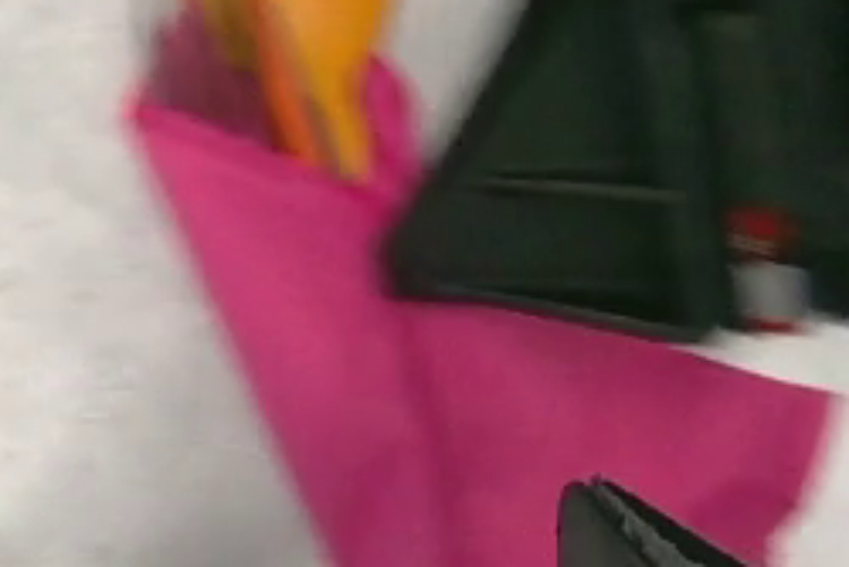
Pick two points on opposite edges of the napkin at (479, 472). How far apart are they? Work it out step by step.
Actual span ≈ 8.5 cm
Edge pixels: (321, 553), (706, 357)
Span in pixels = √((706 − 321)² + (553 − 357)²) = 432 px
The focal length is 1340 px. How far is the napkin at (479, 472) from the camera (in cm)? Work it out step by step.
Depth = focal length × actual span ÷ span in pixels = 1340 × 8.5 ÷ 432 = 26.4 cm
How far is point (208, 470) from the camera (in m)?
0.27
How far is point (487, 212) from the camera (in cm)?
24.4
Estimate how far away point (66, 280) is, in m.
0.27
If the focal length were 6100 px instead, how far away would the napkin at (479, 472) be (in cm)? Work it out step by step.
Depth = focal length × actual span ÷ span in pixels = 6100 × 8.5 ÷ 432 = 120.0 cm
